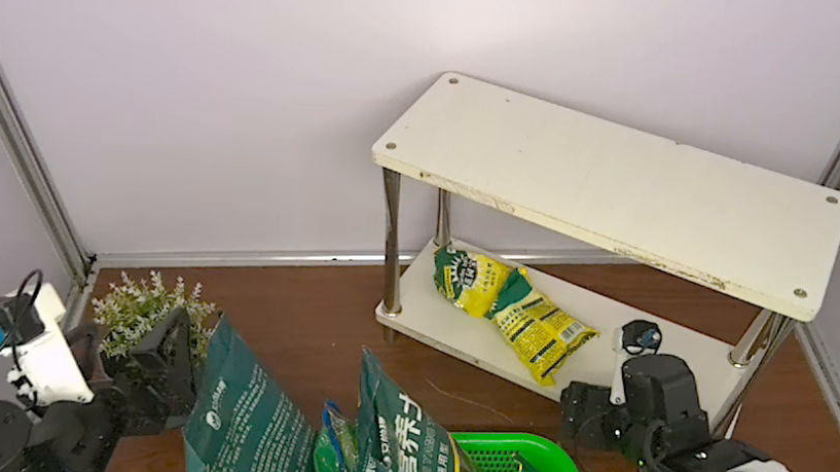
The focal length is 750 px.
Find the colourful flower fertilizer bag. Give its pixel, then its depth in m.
(337, 464), 0.782 m
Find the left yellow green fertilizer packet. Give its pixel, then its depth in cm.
(484, 286), 106.8 cm
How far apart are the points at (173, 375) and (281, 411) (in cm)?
23.4
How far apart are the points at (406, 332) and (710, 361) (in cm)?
42.4
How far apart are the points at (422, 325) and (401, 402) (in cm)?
31.5
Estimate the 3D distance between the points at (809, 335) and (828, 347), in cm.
3.1
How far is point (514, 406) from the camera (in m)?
1.04
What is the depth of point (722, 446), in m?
0.69
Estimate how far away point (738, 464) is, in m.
0.63
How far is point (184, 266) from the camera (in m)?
1.23
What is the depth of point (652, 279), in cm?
76.2
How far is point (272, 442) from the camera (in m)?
0.78
